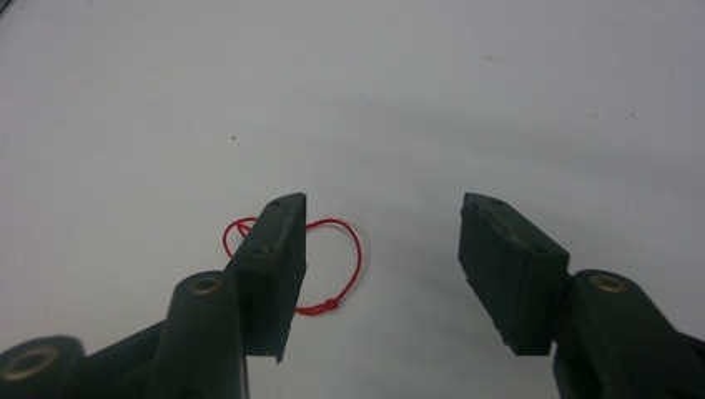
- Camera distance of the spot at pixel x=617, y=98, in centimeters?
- 15.2 cm
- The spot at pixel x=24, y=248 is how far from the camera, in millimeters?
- 187 mm
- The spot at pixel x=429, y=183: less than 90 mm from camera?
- no
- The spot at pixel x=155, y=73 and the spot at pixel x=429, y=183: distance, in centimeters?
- 17.5 cm
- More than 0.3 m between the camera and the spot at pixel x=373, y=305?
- no
